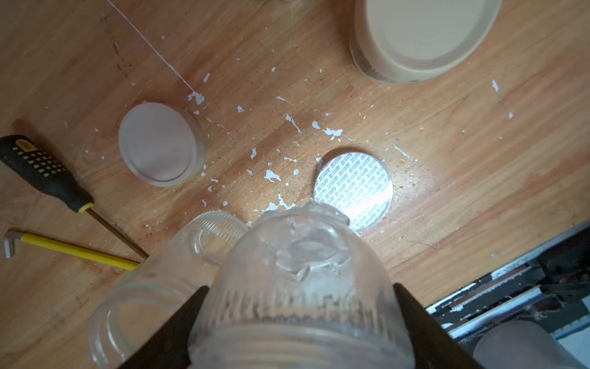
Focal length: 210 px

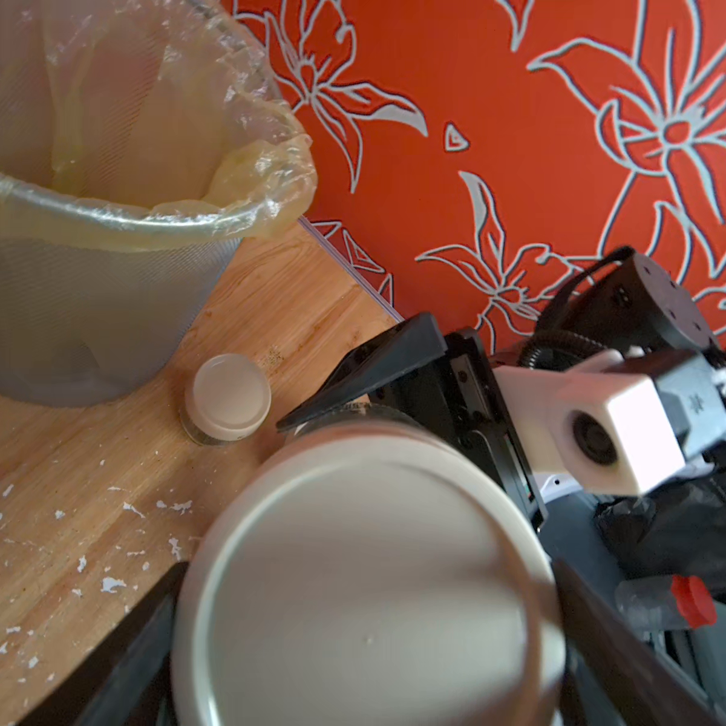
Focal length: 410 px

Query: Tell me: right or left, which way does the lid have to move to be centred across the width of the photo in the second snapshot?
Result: right
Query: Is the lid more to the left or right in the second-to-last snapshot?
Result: left
